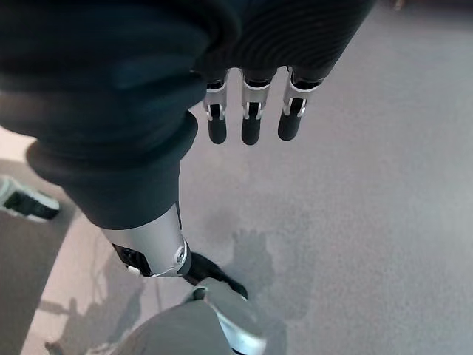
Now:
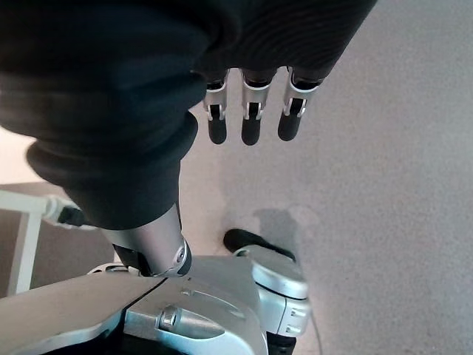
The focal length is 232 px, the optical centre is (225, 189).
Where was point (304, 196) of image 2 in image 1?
[269, 232]
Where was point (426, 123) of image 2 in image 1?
[395, 185]
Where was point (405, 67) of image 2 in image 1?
[384, 130]
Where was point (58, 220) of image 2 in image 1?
[4, 204]
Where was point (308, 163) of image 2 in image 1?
[280, 199]
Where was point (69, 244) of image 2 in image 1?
[13, 233]
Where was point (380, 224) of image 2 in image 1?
[338, 275]
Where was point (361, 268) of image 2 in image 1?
[311, 318]
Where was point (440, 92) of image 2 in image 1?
[412, 159]
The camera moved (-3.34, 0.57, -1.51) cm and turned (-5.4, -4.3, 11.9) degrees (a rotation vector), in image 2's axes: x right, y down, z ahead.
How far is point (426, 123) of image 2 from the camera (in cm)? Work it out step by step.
Match in image 1: (395, 185)
Lens distortion: small
Corrected for the turn = (395, 185) rotated by (5.4, 4.3, -11.9) degrees = (419, 123)
Disparity in x = 419 - 426 = -7 px, too small to triangulate
Depth by eye ≈ 59.8 cm
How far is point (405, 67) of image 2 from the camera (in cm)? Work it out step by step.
Match in image 1: (384, 130)
Lens distortion: small
Corrected for the turn = (384, 130) rotated by (5.4, 4.3, -11.9) degrees = (398, 65)
Disparity in x = 398 - 405 = -7 px, too small to triangulate
Depth by eye ≈ 64.0 cm
